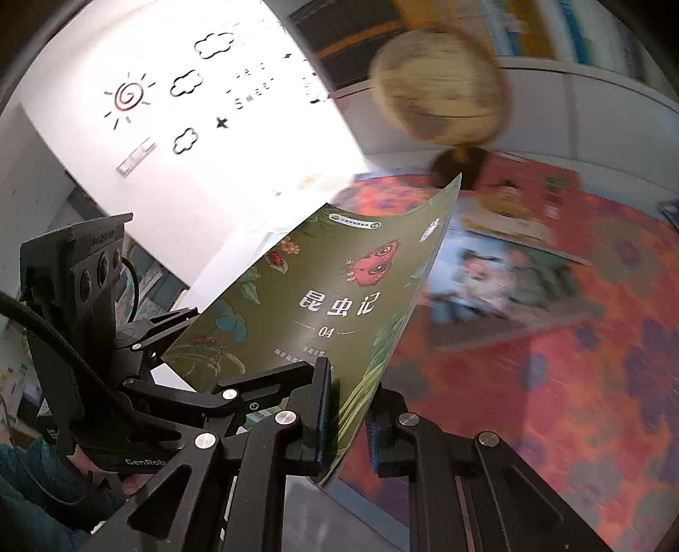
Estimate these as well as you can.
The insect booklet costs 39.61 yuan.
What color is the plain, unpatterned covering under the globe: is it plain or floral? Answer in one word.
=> Floral
Estimate depth: the point at (497, 280). (Unit: inches)
=> 9.3 inches.
Which of these is closer to the viewer: the red book at (522, 200) or the green book at (340, 306)?
=> The green book.
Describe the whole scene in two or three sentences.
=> Black grippers hold up a thin green booklet with Chinese writing and plant and insect drawings on its cover. Behind it, more books and a globe rest on a surface with a colorful floral covering, with a row of books further back. On the left is a white panel with drawings of a sun and clouds, and part of a person's arm is visible at the lower left.
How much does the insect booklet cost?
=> The insect booklet costs 39.61 yuan.
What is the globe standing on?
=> The globe is standing on a surface with a colorful floral covering.
